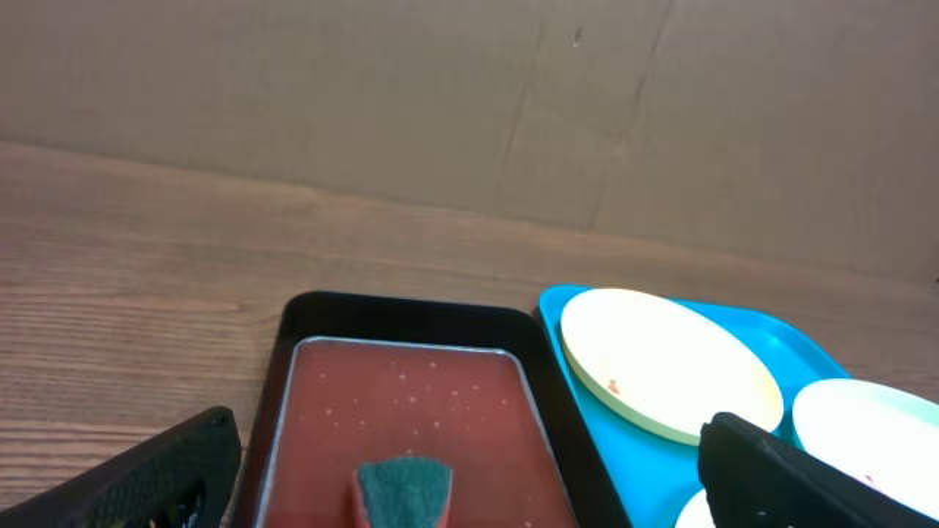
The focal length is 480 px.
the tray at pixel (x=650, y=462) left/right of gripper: right
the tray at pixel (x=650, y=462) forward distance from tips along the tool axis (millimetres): 161
